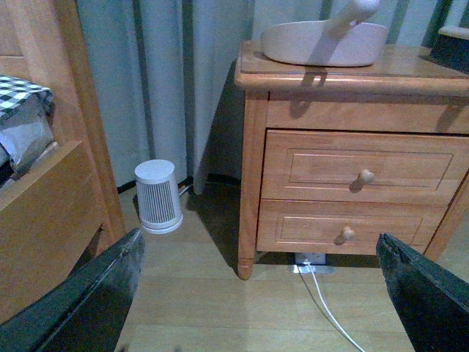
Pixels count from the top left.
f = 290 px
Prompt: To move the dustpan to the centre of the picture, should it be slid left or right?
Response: left

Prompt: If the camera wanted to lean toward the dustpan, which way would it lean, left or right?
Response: right

